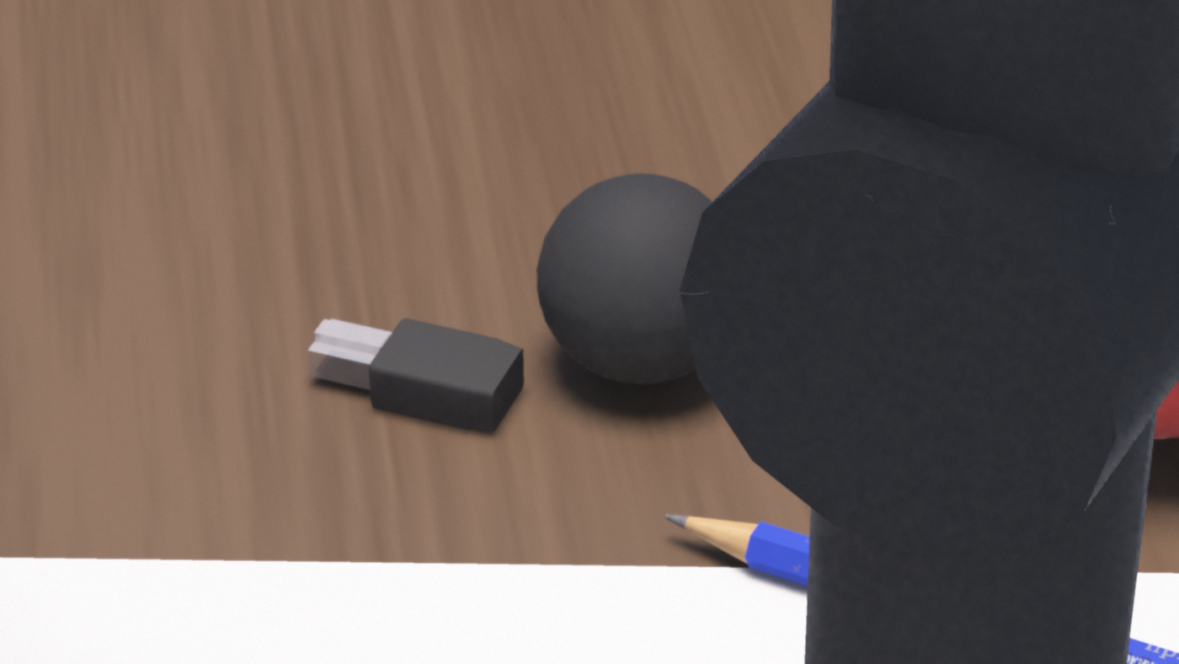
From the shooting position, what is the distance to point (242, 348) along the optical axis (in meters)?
0.71

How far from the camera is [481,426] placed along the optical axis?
68.2cm

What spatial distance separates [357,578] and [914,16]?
26.2 centimetres

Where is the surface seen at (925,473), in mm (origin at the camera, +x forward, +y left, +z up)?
(438, -44, -18)

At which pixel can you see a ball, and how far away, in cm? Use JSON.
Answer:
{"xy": [622, 276], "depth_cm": 66.9}

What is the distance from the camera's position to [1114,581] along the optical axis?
0.47 m

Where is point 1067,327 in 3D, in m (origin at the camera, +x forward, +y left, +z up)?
(0.414, -0.058, 0.001)

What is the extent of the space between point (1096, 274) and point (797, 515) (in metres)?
0.25

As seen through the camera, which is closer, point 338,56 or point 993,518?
point 993,518

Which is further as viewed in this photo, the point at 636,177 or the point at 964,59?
the point at 636,177

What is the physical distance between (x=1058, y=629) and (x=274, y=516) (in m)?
0.23

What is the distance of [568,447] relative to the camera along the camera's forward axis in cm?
68.0

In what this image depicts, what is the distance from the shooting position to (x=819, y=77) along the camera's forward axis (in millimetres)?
791

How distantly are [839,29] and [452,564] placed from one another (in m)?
0.24

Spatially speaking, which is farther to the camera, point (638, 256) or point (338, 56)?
point (338, 56)

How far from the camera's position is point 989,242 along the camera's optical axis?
41.3 centimetres

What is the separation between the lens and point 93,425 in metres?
0.69

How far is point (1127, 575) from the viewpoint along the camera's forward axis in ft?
1.55
